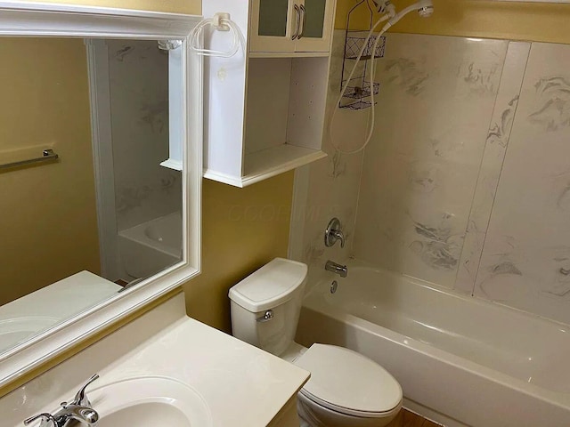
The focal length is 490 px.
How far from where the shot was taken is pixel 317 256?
248cm

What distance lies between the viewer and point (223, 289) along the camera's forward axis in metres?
1.76

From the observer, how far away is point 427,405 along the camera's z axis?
2137 mm

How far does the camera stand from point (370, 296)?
280 cm

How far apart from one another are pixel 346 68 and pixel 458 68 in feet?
1.75

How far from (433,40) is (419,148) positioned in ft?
1.71

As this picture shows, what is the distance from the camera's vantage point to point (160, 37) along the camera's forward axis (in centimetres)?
118

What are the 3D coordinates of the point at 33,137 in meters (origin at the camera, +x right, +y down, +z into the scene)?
(-0.53, -0.16, 1.03)

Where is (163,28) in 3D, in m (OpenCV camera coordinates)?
(-0.29, -0.45, 1.18)

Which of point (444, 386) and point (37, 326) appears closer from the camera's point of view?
point (37, 326)

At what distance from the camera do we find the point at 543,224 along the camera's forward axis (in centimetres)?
230

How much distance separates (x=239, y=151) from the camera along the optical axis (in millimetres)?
1354

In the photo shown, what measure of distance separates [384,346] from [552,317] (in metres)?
0.93

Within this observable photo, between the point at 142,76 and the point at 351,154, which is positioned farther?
the point at 351,154

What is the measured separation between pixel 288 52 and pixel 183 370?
92 centimetres

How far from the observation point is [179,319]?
1.50 metres

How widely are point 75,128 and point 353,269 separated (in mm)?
1972

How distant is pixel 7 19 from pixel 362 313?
2263 millimetres

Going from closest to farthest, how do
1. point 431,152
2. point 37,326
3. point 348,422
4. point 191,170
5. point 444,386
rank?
point 37,326, point 191,170, point 348,422, point 444,386, point 431,152

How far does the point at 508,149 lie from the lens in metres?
2.29

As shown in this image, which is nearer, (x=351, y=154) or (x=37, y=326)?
(x=37, y=326)

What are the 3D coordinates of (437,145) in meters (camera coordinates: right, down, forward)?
(0.77, -0.34, 2.45)

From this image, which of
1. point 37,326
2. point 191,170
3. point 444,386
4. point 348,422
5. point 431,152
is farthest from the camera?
point 431,152
